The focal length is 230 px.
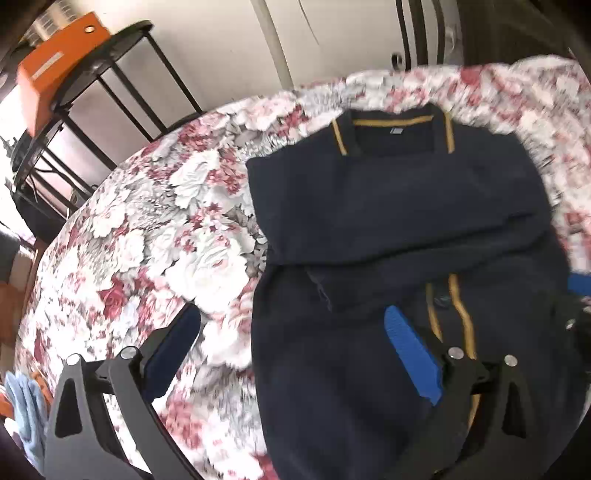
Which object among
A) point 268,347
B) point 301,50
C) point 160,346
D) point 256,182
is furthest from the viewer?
point 301,50

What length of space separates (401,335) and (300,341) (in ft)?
0.365

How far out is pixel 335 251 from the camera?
20.8 cm

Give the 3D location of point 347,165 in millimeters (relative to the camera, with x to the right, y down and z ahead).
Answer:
(62, -86, 238)

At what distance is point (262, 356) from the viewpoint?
0.185 m

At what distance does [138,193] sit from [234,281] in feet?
0.822

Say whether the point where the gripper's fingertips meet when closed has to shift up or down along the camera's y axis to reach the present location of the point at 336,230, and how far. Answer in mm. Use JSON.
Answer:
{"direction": "up", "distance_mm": 47}

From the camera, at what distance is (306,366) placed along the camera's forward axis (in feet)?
0.557

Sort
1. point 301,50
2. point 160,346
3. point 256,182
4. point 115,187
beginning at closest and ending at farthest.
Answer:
1. point 160,346
2. point 256,182
3. point 115,187
4. point 301,50

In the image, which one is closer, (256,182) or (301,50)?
(256,182)

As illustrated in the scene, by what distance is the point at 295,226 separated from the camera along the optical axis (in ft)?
0.756

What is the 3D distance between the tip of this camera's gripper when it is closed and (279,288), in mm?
88

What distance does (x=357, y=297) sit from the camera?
0.614 ft

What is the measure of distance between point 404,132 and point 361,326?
0.237 metres

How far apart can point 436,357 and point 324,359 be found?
123mm

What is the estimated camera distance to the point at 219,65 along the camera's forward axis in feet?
1.795

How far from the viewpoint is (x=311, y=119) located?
0.964ft

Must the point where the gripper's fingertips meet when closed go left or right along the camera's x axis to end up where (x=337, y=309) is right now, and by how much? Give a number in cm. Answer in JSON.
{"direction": "right", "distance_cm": 3.9}

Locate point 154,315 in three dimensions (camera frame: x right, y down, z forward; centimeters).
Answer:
(-17.2, 9.1, 23.5)

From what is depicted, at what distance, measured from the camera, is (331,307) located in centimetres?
18.8

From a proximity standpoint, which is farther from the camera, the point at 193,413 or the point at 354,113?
the point at 354,113

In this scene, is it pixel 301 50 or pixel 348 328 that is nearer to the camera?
pixel 348 328

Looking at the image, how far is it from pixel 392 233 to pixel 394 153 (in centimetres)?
11.2

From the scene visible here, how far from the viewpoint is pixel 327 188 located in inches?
9.27

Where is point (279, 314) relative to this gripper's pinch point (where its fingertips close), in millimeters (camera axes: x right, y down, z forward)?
(-11, 31, 72)

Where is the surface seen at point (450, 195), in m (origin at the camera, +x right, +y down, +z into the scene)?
(0.161, -0.048, 0.187)

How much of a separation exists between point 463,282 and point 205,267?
0.893 feet
